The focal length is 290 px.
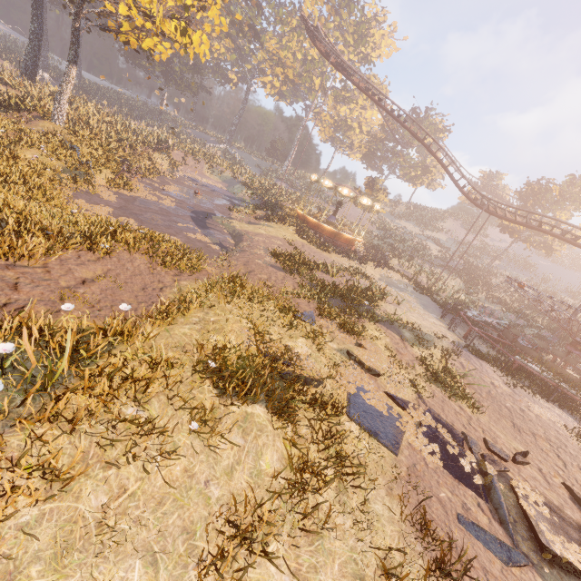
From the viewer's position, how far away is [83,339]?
487 cm

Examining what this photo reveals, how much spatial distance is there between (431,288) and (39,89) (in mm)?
38630

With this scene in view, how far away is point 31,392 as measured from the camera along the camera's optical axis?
11.3 ft

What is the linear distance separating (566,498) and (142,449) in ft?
33.9

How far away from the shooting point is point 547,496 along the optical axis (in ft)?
23.9

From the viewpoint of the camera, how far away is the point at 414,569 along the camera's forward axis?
4.35 meters

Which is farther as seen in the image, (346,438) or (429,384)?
(429,384)

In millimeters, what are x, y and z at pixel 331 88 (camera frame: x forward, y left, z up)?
(52750, -7500, 36678)

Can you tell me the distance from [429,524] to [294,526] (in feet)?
7.56

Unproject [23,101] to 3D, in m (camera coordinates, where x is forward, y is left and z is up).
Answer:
(18.12, 16.68, 11.81)

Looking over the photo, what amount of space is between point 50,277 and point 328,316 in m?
8.30

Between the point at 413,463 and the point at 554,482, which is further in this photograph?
the point at 554,482

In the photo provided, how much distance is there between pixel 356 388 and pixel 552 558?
15.0ft

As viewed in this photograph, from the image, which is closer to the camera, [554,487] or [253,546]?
[253,546]

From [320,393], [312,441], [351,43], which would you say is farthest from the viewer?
[351,43]

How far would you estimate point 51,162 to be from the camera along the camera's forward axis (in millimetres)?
13562

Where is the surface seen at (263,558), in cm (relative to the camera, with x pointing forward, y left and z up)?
(371, 34, -342)

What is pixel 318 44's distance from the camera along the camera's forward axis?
3238 centimetres

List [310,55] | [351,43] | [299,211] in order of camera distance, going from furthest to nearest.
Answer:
[351,43] > [310,55] > [299,211]

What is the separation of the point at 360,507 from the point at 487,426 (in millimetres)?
6663

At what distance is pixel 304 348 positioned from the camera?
8.16 m

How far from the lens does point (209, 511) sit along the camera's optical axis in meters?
3.86

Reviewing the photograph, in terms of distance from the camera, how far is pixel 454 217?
71.6m
